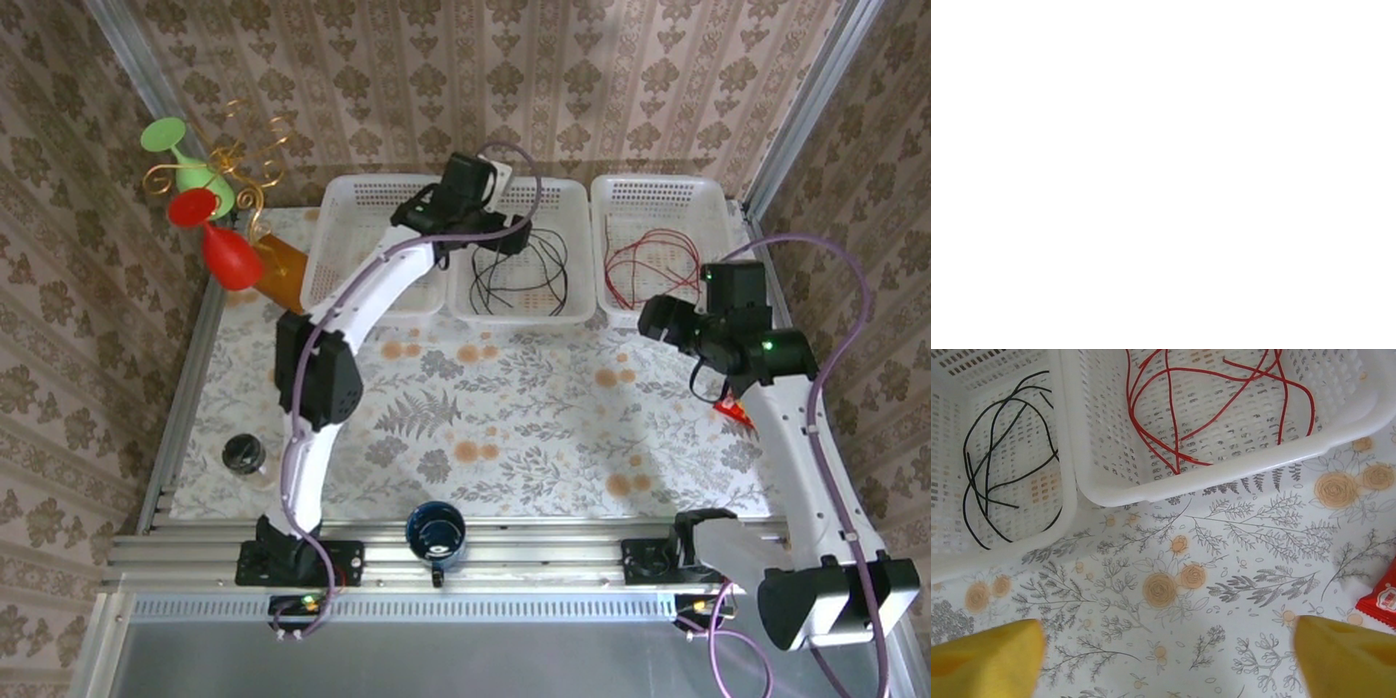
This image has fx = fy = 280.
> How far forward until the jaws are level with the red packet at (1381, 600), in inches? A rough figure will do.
5 in more.
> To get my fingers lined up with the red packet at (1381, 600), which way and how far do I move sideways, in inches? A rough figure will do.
7 in to the right.
